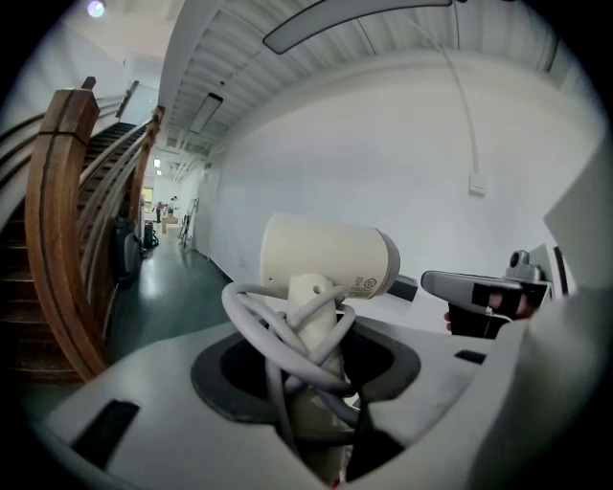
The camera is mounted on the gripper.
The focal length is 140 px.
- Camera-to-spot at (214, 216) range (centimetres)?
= 217.3
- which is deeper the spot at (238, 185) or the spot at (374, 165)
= spot at (238, 185)
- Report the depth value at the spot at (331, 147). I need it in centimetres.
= 90.7
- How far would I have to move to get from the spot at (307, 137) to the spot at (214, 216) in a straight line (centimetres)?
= 197.3
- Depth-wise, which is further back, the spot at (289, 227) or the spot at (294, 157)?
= spot at (294, 157)
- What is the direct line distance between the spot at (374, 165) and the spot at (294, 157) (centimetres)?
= 68.9
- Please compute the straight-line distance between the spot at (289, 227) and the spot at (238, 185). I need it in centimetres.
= 195.8
